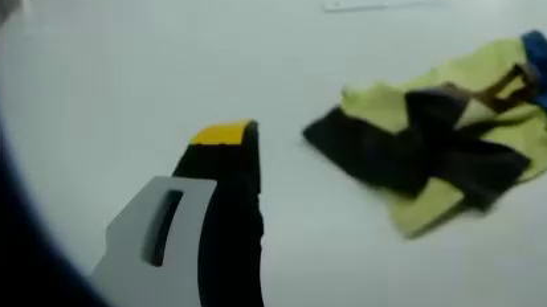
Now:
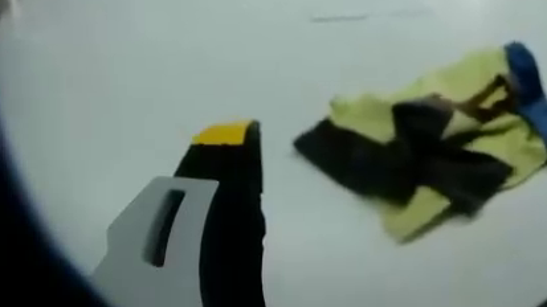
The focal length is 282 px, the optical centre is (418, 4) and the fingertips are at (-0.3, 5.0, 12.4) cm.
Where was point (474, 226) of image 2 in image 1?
[488, 221]
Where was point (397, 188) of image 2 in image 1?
[407, 180]
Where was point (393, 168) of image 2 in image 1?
[403, 159]
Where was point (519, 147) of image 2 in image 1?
[537, 138]
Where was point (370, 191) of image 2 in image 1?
[378, 182]
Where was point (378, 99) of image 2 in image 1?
[390, 88]
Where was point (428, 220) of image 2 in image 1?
[439, 214]
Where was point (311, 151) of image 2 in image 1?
[320, 140]
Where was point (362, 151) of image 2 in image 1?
[372, 141]
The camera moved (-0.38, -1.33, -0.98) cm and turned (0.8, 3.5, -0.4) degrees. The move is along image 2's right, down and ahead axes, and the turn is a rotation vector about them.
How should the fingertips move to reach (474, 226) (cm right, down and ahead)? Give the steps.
Same point in image 1: (488, 221)
Lens distortion: too large to triangulate
Depth by eye: about 20.7 cm
Right of the camera: about 5.4 cm
Down from the camera: about 21.6 cm
Offset = (right, down, depth) - fingertips = (5.4, 21.6, 20.7) - (-0.3, 5.0, 12.4) = (5.7, 16.6, 8.3) cm
If I closed now, would that point be between the fingertips? no
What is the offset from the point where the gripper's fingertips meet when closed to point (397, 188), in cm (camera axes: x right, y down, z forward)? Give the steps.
Same point in image 1: (407, 180)
Lens distortion: too large to triangulate
Depth by eye: about 22.7 cm
Right of the camera: about -2.0 cm
Down from the camera: about 17.5 cm
Offset = (right, down, depth) - fingertips = (-2.0, 17.5, 22.7) - (-0.3, 5.0, 12.4) = (-1.7, 12.5, 10.3) cm
If I closed now, would that point be between the fingertips? no
